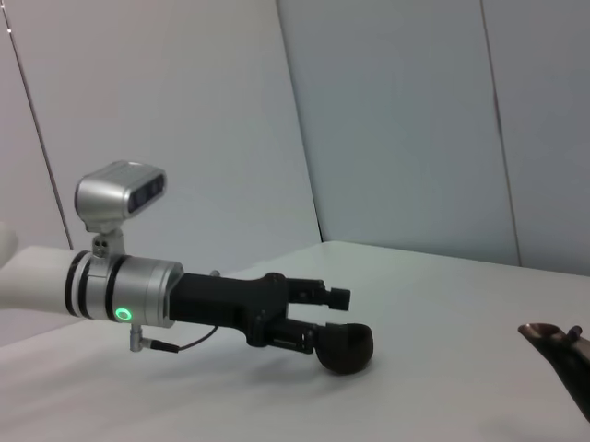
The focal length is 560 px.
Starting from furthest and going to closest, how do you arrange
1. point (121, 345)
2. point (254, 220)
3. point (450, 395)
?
point (254, 220)
point (121, 345)
point (450, 395)

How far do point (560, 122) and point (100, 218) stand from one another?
1.540 ft

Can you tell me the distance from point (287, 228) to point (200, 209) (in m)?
0.160

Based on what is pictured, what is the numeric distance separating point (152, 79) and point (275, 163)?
235mm

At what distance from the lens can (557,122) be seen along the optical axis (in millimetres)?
597

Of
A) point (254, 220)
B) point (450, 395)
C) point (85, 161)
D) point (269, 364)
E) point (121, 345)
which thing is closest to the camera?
point (450, 395)

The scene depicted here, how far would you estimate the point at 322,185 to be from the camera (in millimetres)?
962

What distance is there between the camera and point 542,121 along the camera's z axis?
611 mm

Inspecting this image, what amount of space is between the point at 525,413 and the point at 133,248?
0.620 m

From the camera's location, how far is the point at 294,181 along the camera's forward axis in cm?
95.9

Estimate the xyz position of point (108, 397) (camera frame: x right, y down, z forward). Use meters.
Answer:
(-0.179, 0.162, 0.522)

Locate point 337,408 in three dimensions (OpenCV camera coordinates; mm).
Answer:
(28, 140, 422)

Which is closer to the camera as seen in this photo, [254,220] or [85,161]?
[85,161]

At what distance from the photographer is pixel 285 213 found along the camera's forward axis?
0.957 meters

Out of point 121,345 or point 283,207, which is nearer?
point 121,345

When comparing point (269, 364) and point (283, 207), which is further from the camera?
point (283, 207)

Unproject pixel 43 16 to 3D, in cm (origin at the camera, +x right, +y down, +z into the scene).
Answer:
(-34.1, -27.4, 74.6)

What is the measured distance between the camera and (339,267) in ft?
2.674

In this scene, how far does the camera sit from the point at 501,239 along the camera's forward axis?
2.306 feet

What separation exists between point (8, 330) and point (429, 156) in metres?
0.611

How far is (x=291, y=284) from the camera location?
20.47 inches

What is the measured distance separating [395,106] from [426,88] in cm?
6.1

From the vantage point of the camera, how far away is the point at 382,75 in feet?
2.551
